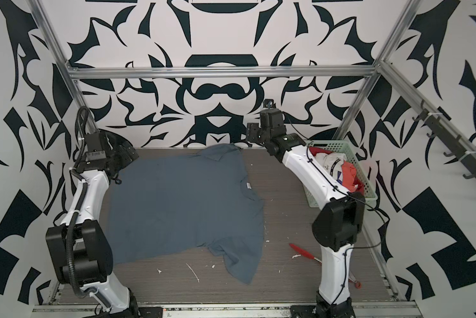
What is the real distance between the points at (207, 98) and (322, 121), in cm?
56.6
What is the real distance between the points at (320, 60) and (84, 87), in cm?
96.9
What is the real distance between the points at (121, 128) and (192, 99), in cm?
38.1
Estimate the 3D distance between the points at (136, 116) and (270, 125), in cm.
68.5
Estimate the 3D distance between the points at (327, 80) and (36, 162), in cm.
114.3
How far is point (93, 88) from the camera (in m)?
1.024
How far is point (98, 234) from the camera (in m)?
0.477
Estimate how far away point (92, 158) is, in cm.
68.0
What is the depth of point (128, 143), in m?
0.820
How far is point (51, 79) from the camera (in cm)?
88.8
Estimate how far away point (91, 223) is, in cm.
46.6
